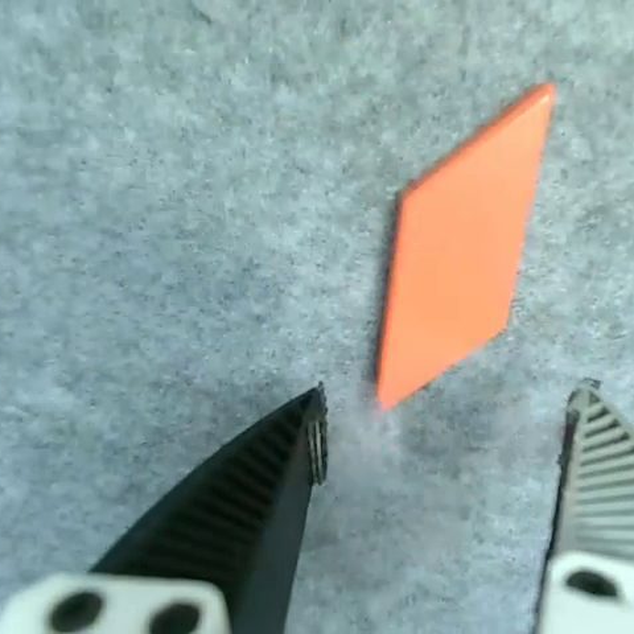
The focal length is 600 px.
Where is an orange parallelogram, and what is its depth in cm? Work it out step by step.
Location: (464, 214)
Edges: (397, 232), (520, 257)
Span in the image = sqrt((520 - 397)**2 + (257 - 232)**2) = 126 px
True span ~ 2.7 cm
Distance = focal length * true span / span in the image = 600 * 2.7 / 126 = 12.9 cm
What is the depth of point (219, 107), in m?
0.118
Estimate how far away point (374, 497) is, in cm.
15.1
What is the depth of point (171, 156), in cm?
12.1
